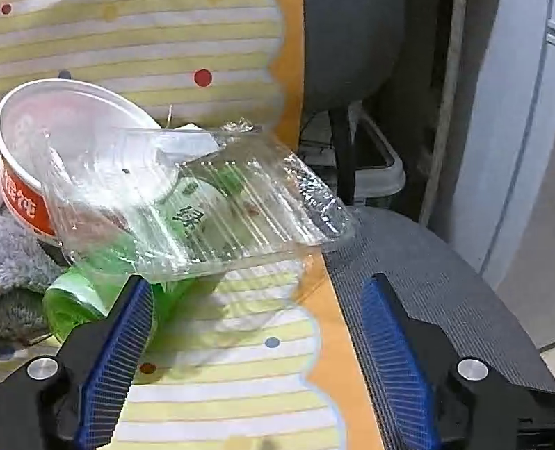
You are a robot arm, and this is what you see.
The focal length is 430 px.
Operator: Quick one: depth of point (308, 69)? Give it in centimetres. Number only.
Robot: 36.0
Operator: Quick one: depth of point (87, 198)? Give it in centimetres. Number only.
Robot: 24.1
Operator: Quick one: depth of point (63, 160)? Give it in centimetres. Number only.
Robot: 25.1
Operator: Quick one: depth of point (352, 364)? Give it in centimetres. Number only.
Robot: 25.0
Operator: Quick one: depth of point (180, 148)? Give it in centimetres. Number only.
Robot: 33.9
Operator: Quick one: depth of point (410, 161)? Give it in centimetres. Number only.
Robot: 67.1
